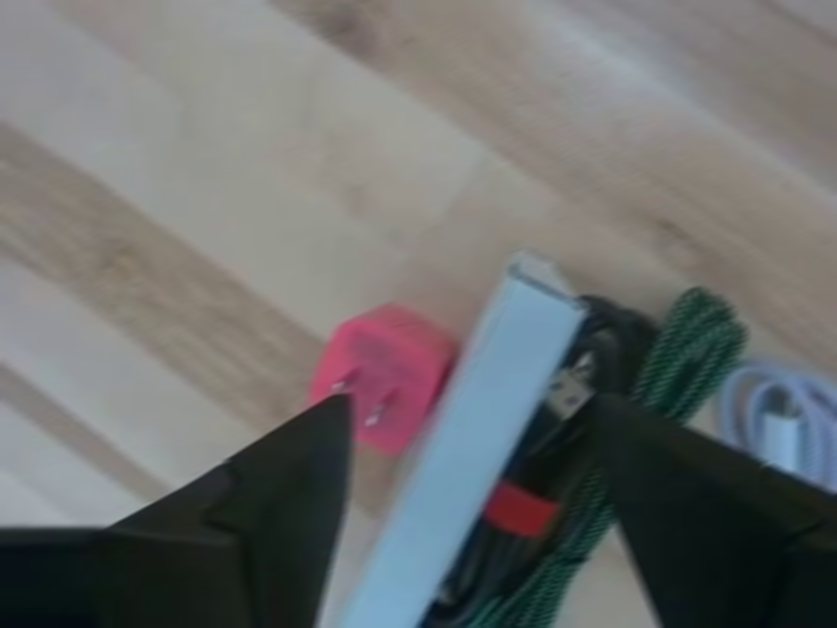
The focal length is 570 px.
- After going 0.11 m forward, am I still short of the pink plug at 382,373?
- no
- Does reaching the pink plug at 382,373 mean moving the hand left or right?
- My answer: left.
